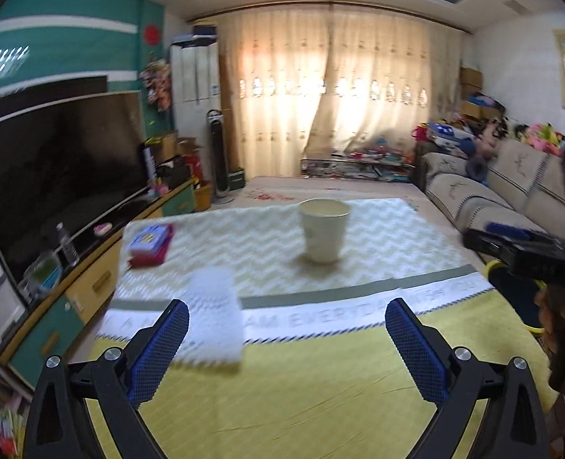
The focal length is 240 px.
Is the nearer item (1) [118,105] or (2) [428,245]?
(2) [428,245]

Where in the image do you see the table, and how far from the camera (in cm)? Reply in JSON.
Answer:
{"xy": [326, 391], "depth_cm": 18.6}

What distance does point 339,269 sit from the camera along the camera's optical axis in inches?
13.67

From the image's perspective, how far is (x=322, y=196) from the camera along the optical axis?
204.4 cm

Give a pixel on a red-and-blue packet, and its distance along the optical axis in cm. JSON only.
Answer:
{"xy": [151, 245], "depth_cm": 36.1}

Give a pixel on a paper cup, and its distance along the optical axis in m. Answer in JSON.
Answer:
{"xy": [324, 231], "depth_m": 0.335}

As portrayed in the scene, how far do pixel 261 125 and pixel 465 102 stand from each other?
2422mm

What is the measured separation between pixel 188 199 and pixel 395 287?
79.27 inches

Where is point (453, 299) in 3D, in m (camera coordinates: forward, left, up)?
(0.270, -0.241, -0.097)

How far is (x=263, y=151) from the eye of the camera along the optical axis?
9.280 feet

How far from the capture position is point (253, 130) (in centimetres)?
272.6

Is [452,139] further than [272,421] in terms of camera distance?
Yes

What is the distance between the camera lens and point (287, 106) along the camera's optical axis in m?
2.566

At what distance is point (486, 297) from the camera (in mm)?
262

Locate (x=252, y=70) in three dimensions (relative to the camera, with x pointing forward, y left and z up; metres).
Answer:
(2.378, 0.351, 1.855)

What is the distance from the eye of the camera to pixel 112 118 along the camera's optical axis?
4.229ft

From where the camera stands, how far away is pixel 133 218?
1.351 metres

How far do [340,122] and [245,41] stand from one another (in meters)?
1.510

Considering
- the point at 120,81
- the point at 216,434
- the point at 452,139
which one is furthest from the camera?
the point at 452,139

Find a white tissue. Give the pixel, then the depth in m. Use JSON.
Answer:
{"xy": [215, 320], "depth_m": 0.250}

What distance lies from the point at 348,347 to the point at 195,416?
169 millimetres
